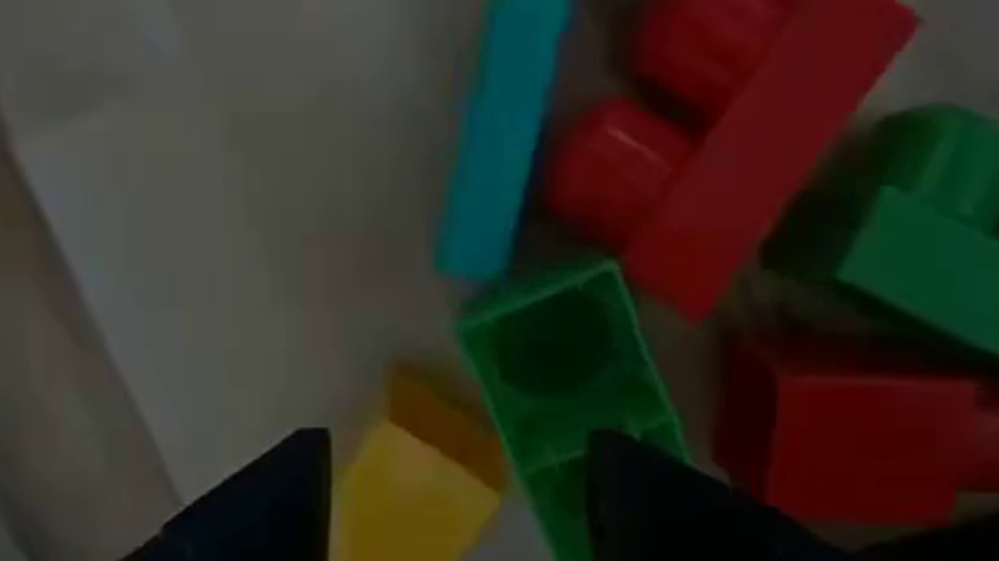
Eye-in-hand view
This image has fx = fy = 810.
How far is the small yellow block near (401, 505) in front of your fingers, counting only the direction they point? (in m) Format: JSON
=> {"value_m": 0.047}
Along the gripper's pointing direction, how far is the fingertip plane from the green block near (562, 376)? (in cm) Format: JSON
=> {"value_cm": 6.2}
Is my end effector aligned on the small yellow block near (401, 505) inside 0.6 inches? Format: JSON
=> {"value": false}
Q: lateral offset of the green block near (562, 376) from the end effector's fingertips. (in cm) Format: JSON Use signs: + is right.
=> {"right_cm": 2.7}
